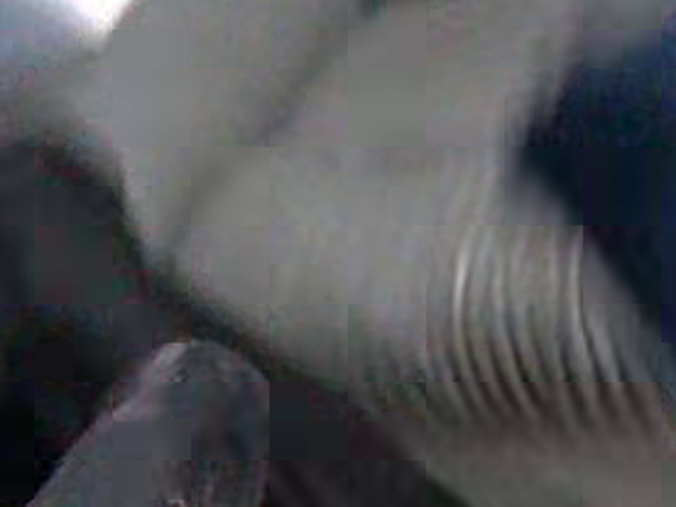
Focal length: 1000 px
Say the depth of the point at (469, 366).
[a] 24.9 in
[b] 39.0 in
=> a
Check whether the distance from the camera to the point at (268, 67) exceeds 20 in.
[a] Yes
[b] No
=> a
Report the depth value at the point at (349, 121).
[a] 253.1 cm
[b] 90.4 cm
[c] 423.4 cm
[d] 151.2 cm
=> b
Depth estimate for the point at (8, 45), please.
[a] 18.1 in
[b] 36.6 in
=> b
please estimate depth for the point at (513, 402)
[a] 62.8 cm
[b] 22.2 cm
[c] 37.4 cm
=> a
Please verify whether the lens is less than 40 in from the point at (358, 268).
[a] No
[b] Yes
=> b
